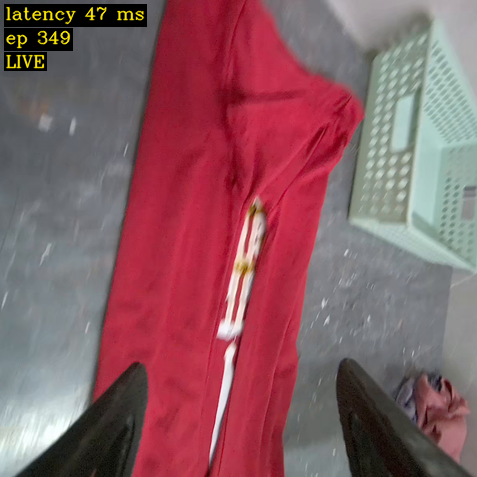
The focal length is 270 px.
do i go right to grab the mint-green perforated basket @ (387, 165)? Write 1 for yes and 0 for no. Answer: 1
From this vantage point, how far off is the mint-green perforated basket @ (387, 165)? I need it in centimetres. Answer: Around 33.3 centimeters.
